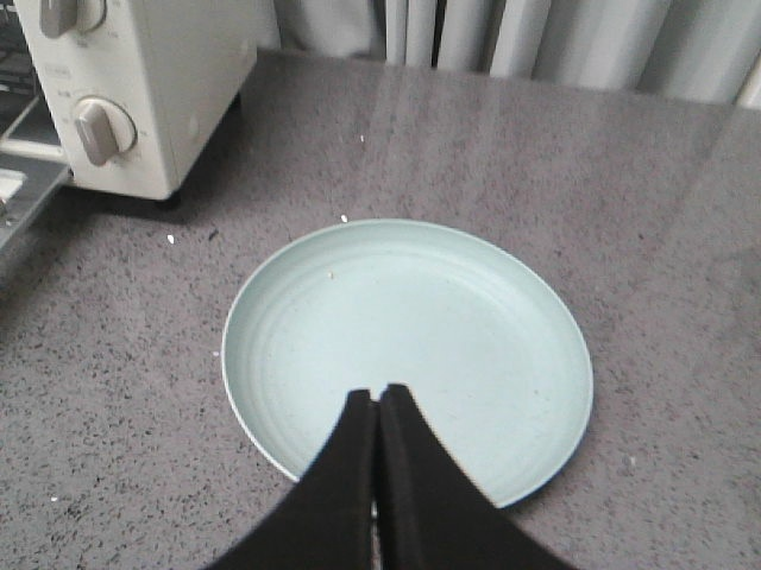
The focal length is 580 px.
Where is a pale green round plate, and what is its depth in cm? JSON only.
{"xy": [373, 303], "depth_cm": 36.6}
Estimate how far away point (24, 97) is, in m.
0.427
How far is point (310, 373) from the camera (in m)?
0.325
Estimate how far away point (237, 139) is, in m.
0.489
